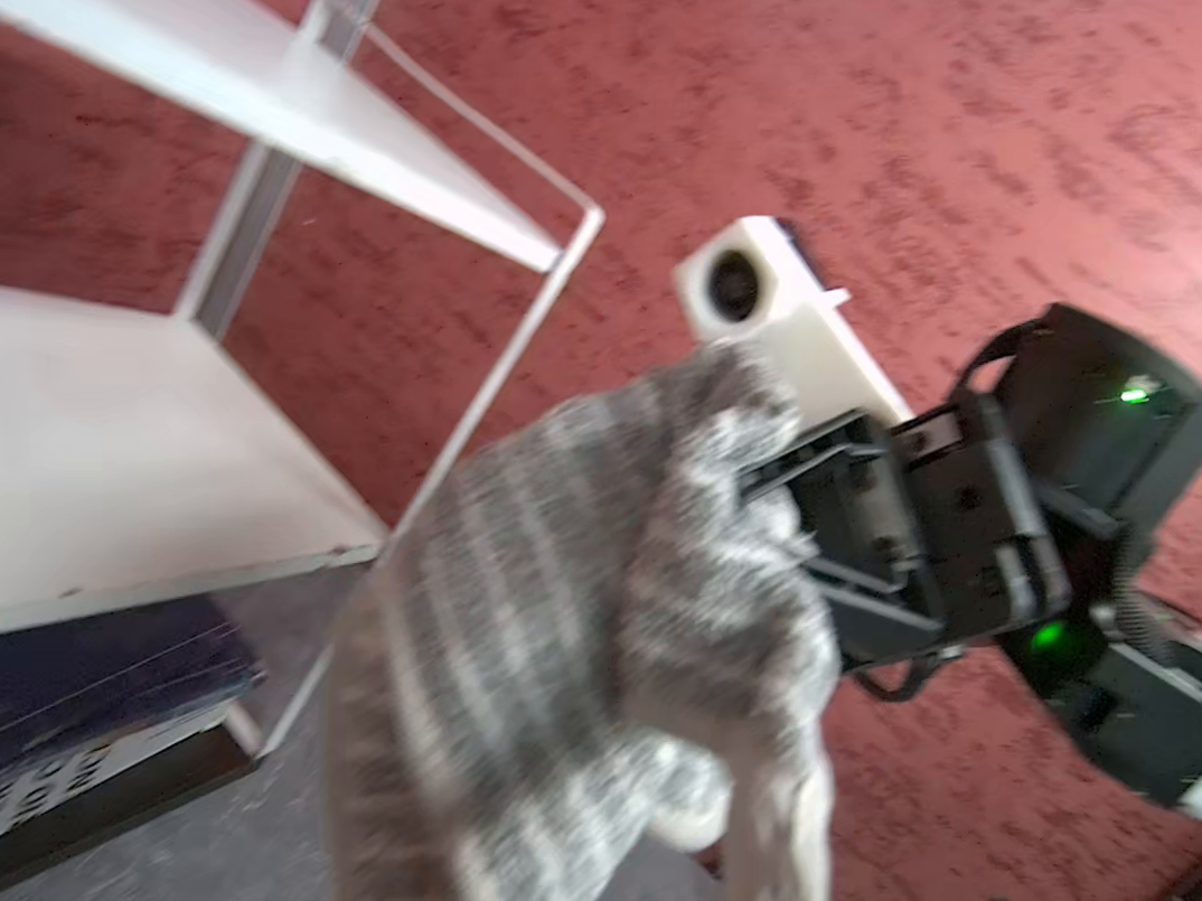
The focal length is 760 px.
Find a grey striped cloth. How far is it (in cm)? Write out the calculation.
Location: (584, 622)
Opposite edges: (328, 731), (835, 649)
Apparent size = √((835 − 328)² + (731 − 649)²) = 514 px
Real size ≈ 11.0 cm
Depth = focal length × real size ÷ apparent size = 760 × 11.0 ÷ 514 = 16.3 cm
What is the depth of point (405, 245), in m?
0.72
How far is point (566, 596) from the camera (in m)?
0.16
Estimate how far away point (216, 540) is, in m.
0.33
